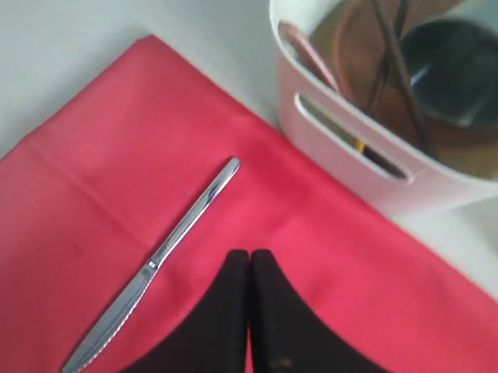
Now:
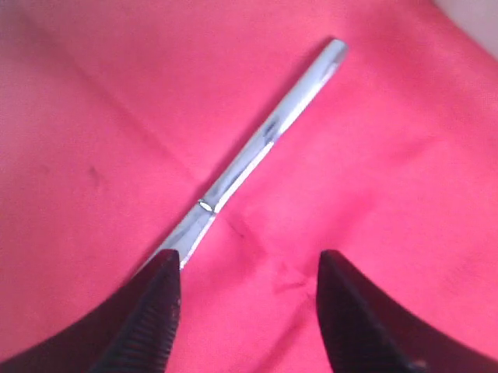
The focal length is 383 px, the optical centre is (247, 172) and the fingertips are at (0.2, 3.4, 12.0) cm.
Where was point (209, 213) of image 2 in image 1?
[154, 268]
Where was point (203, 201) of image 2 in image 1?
[151, 261]
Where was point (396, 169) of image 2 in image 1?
[273, 233]
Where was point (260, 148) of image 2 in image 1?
[189, 223]
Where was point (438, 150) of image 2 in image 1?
[297, 220]
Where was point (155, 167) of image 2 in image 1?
[117, 241]
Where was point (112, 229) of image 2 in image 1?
[86, 285]
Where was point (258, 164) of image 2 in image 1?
[186, 234]
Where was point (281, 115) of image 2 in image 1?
[202, 202]
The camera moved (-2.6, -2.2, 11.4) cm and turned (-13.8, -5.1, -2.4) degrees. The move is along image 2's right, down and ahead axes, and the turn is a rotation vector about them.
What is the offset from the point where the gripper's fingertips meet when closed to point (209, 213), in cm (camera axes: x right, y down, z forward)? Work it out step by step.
Match in image 1: (154, 268)
Lens distortion: small
Corrected for the turn = (154, 268) rotated by (13.8, 5.1, 2.4) degrees = (190, 170)
Shift in y = 170 - 213 = -43 px
Pixels from centre = 170 - 172 = -2 px
Depth = (focal length * move down - pixels from centre * move ahead) / shift = (383 * (-2.2) - (-2) * 11.4) / (-43) = (-842.6 - (-22.8)) / (-43) = -819.8 / (-43) = 19.1 cm
Right of the camera = (x - centre x) * depth / focal length = (209 - 247) * 19.1 / 383 = -1.9 cm
Down from the camera = (y - centre y) * depth / focal length = (213 - 172) * 19.1 / 383 = 2.0 cm
Offset = (right, down, depth) - fingertips = (-1.9, 2.0, 19.1) - (0.2, 3.4, 12.0) = (-2.1, -1.4, 7.1) cm
Between the fingers? no
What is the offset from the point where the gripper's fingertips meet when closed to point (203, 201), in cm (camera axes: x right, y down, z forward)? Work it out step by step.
Match in image 1: (151, 261)
Lens distortion: small
Corrected for the turn = (151, 261) rotated by (13.8, 5.1, 2.4) degrees = (187, 163)
Shift in y = 163 - 201 = -38 px
Pixels from centre = 163 - 172 = -9 px
Depth = (focal length * move down - pixels from centre * move ahead) / shift = (383 * (-2.2) - (-9) * 11.4) / (-38) = (-842.6 - (-102.6)) / (-38) = -740 / (-38) = 19.5 cm
Right of the camera = (x - centre x) * depth / focal length = (203 - 247) * 19.5 / 383 = -2.2 cm
Down from the camera = (y - centre y) * depth / focal length = (201 - 172) * 19.5 / 383 = 1.5 cm
Offset = (right, down, depth) - fingertips = (-2.2, 1.5, 19.5) - (0.2, 3.4, 12.0) = (-2.4, -1.9, 7.5) cm
Between the fingers? no
